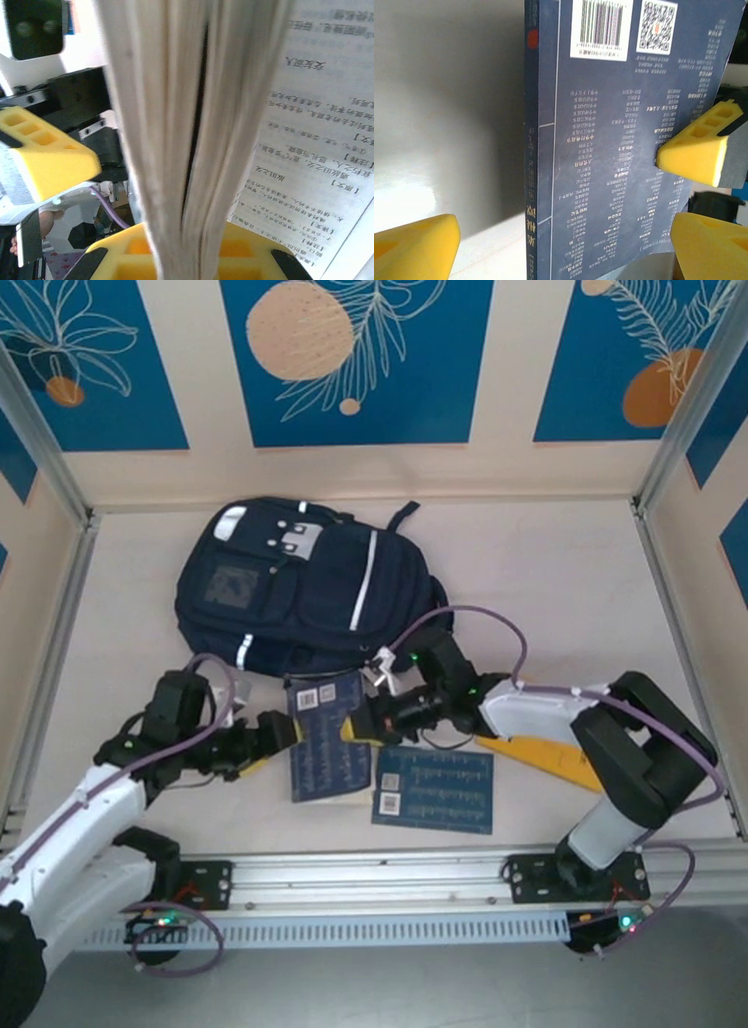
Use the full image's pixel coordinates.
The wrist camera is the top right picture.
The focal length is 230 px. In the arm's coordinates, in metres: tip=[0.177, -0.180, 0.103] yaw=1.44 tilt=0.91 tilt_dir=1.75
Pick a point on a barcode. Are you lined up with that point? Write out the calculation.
Barcode: pixel (601, 24)
Going straight down, the gripper lands at: (529, 208)
Error right in the image ~ 0.025 m
Error up in the image ~ 0.081 m
Image right, in the arm's axes = (cos(yaw), sin(yaw)) = (cos(1.44), sin(1.44)) = (0.130, 0.991)
Image up, in the arm's axes = (-sin(yaw), cos(yaw)) = (-0.991, 0.130)
Move = error right * image right + error up * image up = 0.025 * (0.130, 0.991) + 0.081 * (-0.991, 0.130) = (-0.077, 0.035) m
Target = tip + move = (0.177, -0.180) + (-0.077, 0.035) = (0.100, -0.145) m
Length of the move = sqrt((-0.077)**2 + 0.035**2) = 0.085 m
Lined up (within 0.02 m)? 0.085 >= 0.02, so no
